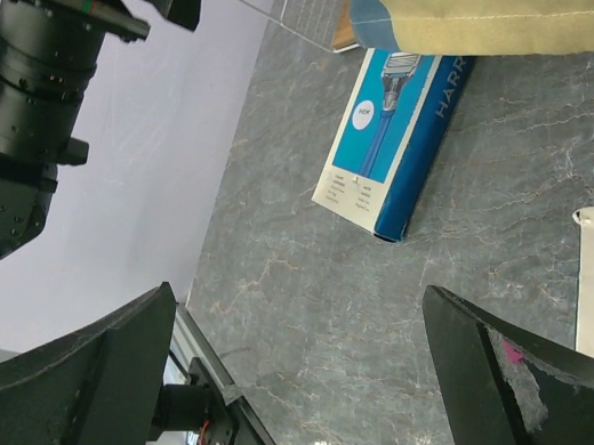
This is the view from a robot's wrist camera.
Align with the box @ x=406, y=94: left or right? right
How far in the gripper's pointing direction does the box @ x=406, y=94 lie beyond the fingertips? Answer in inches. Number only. 9.9
